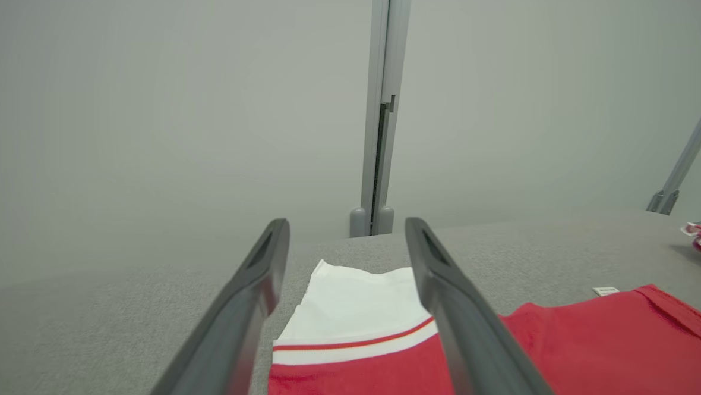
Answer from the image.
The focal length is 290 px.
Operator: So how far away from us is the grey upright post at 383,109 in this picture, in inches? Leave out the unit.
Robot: 25.4
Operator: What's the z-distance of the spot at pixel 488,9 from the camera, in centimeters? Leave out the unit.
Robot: 57.4
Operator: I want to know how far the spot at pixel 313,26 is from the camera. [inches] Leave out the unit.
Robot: 21.1
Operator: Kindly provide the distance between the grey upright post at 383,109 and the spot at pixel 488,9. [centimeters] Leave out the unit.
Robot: 28.3
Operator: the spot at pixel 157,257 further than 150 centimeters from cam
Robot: No.
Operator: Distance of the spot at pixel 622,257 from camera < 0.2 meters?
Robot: No.
